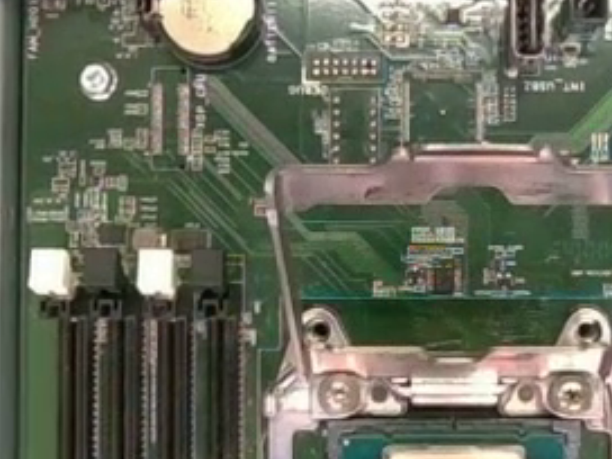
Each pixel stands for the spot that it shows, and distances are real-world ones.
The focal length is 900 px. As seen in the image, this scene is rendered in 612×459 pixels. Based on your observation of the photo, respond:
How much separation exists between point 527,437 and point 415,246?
45 millimetres

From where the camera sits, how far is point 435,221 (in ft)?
0.60

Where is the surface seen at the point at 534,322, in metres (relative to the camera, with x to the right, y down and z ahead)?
(0.047, 0.019, 0.181)

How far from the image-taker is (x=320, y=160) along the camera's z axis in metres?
0.19

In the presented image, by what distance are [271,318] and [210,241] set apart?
0.02 m

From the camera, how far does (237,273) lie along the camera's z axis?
0.617ft

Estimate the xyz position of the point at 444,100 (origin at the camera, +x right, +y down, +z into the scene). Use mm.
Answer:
(29, -27, 185)

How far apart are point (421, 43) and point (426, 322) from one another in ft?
0.19

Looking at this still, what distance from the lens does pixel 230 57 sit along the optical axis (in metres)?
0.19

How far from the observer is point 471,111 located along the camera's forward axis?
184 millimetres

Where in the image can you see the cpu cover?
[464, 172]

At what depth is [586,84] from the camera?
18.2 centimetres

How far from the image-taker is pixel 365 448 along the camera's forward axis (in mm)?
177

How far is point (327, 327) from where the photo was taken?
0.608ft
